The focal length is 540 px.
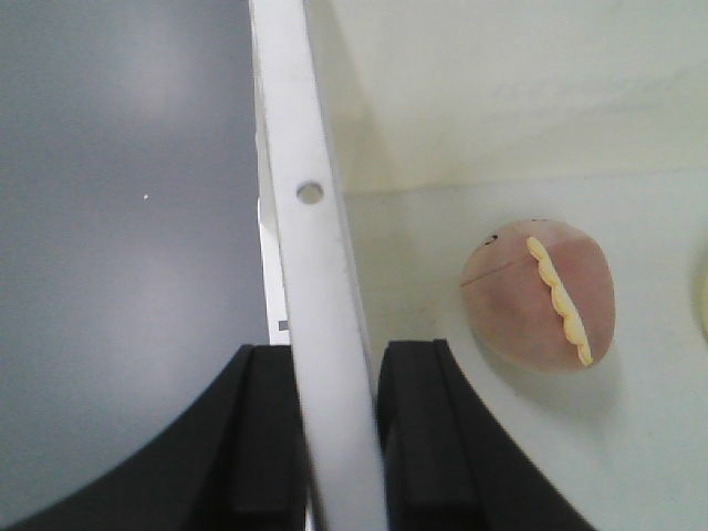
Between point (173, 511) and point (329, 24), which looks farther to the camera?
point (329, 24)

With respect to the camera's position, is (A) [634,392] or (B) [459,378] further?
(A) [634,392]

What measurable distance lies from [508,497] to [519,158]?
31.2cm

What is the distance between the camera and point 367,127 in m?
0.295

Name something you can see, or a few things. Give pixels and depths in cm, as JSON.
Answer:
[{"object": "pinkish-brown toy", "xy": [539, 292], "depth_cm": 27.2}]

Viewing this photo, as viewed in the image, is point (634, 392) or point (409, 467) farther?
point (634, 392)

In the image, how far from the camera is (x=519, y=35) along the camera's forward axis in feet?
0.790

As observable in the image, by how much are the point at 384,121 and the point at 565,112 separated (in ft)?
0.354

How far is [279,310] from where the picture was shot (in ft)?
1.235

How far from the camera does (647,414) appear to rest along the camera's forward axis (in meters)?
0.327

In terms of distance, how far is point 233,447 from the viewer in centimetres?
8.2

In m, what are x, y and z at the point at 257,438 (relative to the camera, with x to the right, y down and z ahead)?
(-0.013, 0.030, 0.084)

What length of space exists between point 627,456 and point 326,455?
0.294m

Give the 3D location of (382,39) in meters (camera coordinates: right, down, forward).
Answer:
(0.017, -0.083, 0.224)

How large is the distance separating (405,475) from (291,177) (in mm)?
63

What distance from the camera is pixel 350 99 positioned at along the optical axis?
10.31 inches

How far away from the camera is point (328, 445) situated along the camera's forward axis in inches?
3.66

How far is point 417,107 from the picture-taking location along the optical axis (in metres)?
0.286
